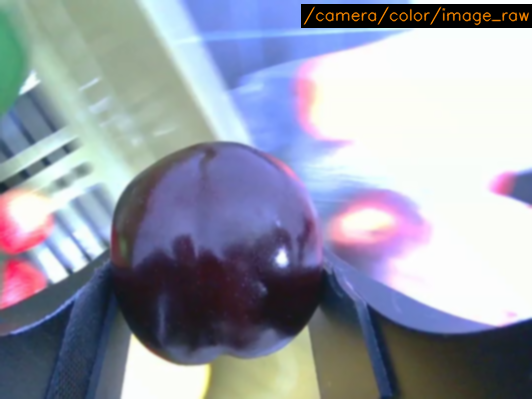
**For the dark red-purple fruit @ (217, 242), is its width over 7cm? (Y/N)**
N.

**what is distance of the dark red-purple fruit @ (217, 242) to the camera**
Somewhere near 9.2cm.

